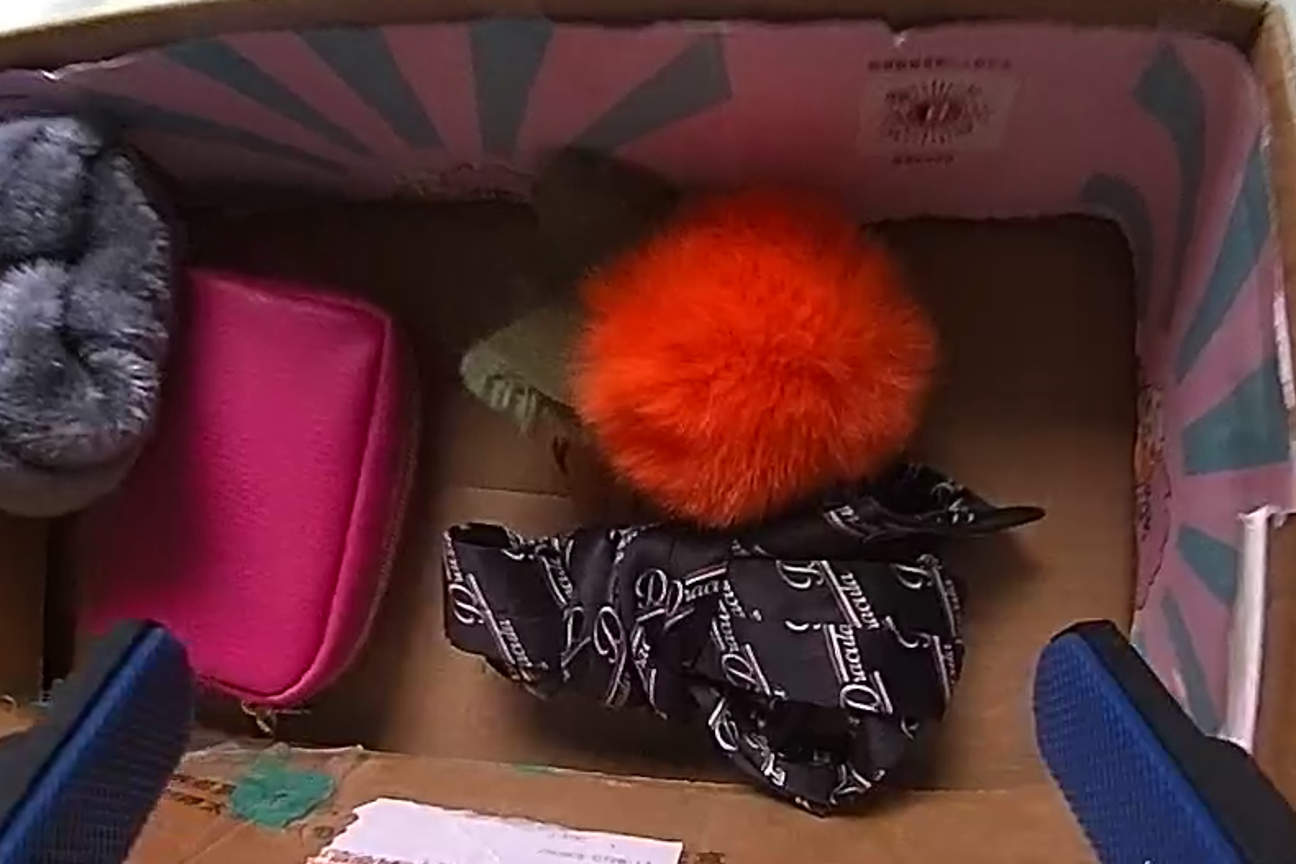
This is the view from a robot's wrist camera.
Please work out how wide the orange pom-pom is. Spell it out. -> seven centimetres
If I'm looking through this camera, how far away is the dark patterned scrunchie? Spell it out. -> nineteen centimetres
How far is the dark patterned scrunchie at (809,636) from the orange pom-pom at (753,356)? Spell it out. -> six centimetres
